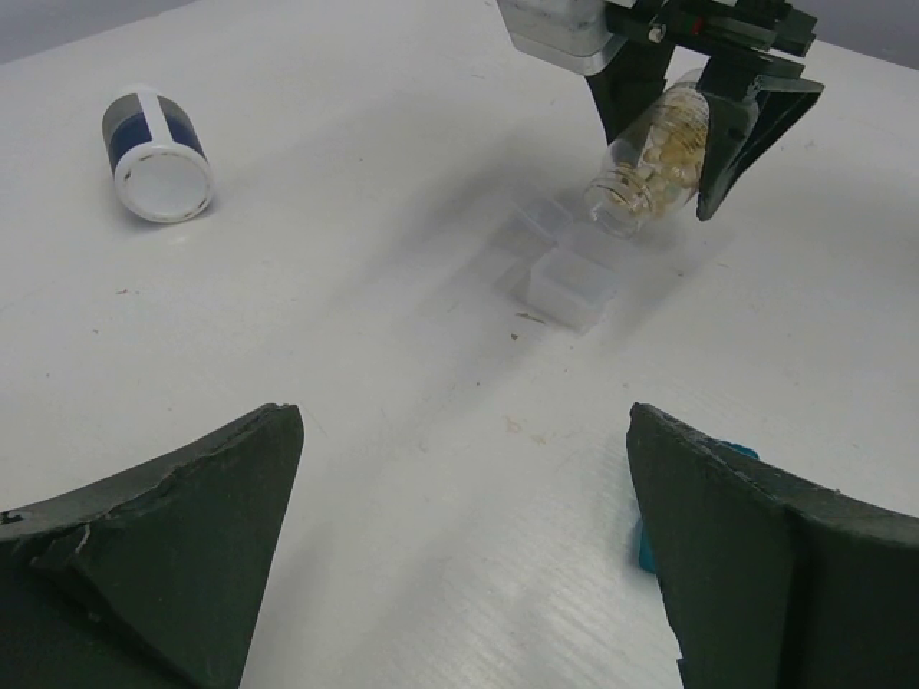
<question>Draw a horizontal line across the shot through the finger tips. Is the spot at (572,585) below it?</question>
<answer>yes</answer>
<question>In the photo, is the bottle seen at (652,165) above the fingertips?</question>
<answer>yes</answer>
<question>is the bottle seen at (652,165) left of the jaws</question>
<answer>no</answer>
